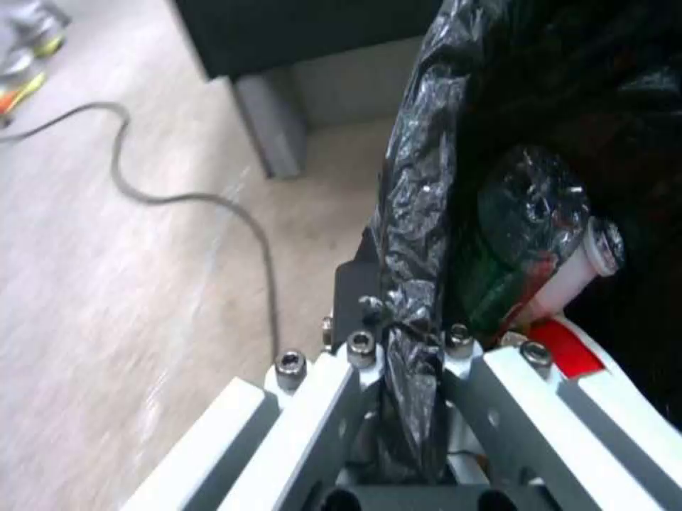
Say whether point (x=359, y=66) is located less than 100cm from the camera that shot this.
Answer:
yep
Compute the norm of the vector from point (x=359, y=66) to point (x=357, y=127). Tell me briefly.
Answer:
approx 9.4cm
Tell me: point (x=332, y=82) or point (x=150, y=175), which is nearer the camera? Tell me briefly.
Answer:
Pretty sure it's point (x=332, y=82).
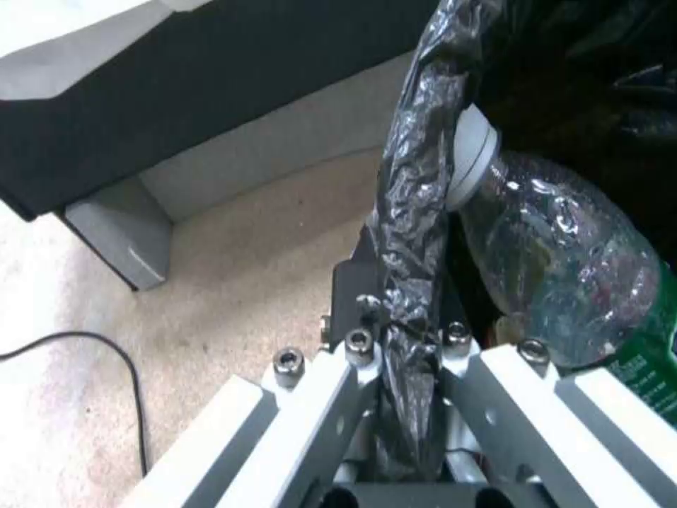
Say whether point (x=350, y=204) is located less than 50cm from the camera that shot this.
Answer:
nope
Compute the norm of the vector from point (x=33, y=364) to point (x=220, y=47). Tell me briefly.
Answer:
approx 56.8cm
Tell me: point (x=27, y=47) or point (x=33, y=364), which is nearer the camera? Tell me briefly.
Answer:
Pretty sure it's point (x=27, y=47).
